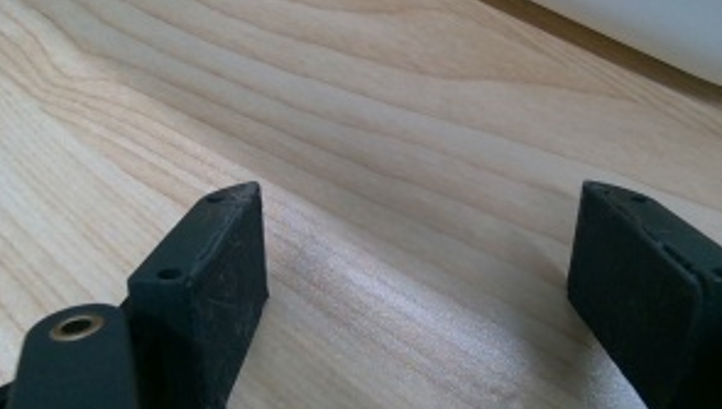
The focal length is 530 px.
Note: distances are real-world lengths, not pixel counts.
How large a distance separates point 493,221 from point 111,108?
0.094 metres

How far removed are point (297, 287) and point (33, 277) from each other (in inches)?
2.12

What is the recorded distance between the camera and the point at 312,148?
0.123 meters

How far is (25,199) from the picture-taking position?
118mm

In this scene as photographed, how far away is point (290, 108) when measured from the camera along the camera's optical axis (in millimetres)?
128

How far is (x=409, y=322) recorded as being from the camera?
4.05 inches

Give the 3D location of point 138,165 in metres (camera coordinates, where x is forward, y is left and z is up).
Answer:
(0.122, 0.050, 0.009)

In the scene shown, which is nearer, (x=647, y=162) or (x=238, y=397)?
(x=238, y=397)

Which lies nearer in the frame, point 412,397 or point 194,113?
point 412,397

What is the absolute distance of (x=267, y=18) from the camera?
144 millimetres

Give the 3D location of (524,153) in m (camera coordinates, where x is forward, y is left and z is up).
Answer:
(0.120, -0.037, 0.012)

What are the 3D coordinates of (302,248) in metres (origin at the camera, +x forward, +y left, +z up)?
(0.111, 0.012, -0.009)

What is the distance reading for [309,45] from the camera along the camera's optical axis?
138 millimetres

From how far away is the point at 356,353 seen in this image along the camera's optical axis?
100mm

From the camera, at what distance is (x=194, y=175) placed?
0.394 ft

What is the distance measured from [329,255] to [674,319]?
6.5cm

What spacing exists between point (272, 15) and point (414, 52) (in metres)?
0.040

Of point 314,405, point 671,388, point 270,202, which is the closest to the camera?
point 671,388

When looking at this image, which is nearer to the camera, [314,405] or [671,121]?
[314,405]

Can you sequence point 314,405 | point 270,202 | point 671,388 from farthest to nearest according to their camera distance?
point 270,202 → point 314,405 → point 671,388

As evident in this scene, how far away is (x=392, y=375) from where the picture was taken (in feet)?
0.321

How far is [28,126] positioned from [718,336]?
14.2 cm

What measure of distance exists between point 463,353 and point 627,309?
3.3 centimetres
